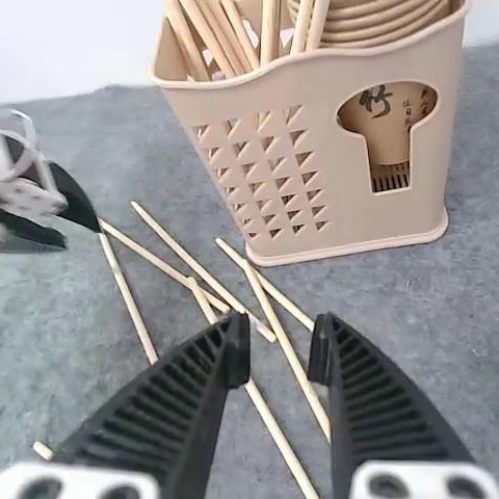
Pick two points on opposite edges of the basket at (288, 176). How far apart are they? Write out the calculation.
Actual size ≈ 13.4 cm
Opposite edges: (194, 145), (452, 126)
Apparent size = √((452 − 194)² + (145 − 126)²) = 259 px
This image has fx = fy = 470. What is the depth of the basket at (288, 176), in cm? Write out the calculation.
Distance from the camera = focal length × actual size / apparent size = 470 × 13.4 / 259 = 24.3 cm
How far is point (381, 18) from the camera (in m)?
0.193
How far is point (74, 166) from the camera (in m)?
0.456
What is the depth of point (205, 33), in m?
0.239
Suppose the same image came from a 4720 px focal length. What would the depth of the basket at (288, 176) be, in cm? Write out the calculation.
Distance from the camera = focal length × actual size / apparent size = 4720 × 13.4 / 259 = 244.2 cm
